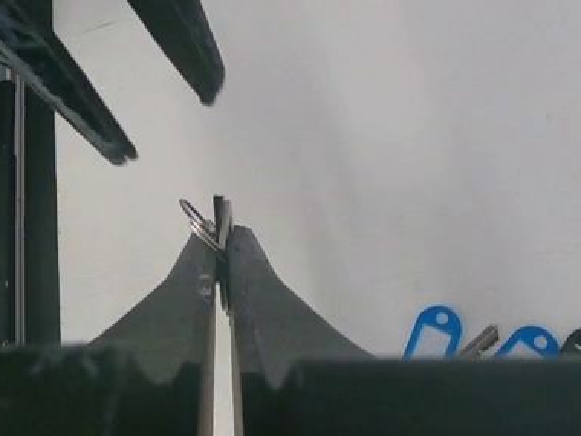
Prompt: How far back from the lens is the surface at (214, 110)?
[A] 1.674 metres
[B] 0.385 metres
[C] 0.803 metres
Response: B

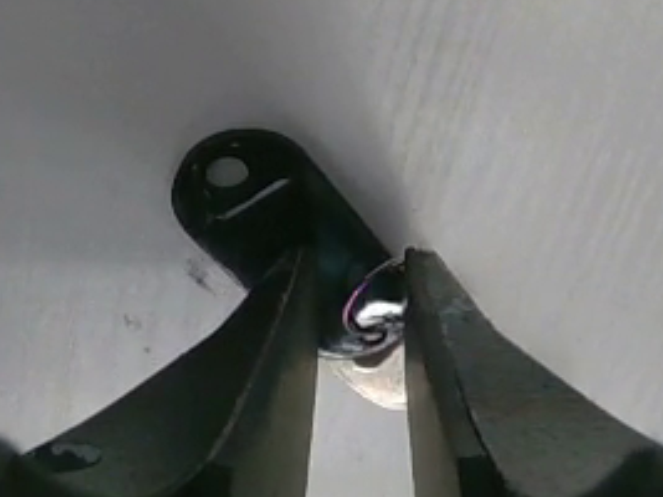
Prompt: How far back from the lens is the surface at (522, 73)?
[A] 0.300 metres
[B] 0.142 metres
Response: B

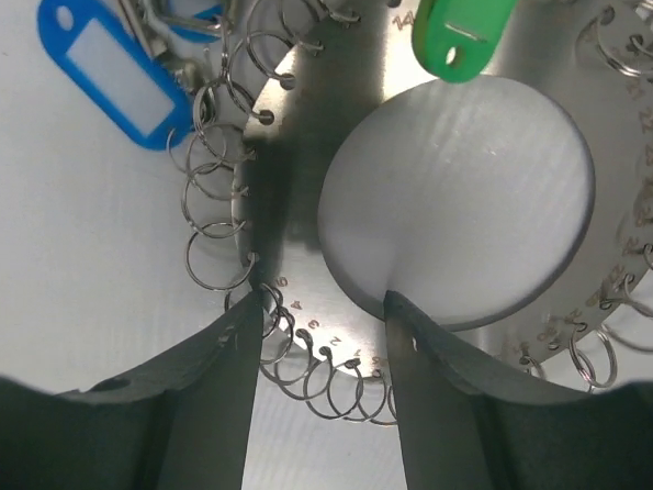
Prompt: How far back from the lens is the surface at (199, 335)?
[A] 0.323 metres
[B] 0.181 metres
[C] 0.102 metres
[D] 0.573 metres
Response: C

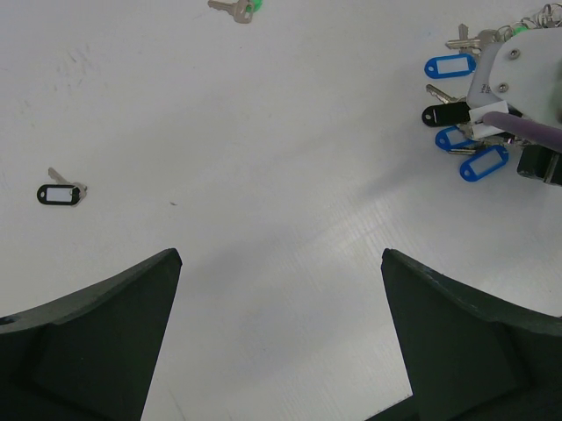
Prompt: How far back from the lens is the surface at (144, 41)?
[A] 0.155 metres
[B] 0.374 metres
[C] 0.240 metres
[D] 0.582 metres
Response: B

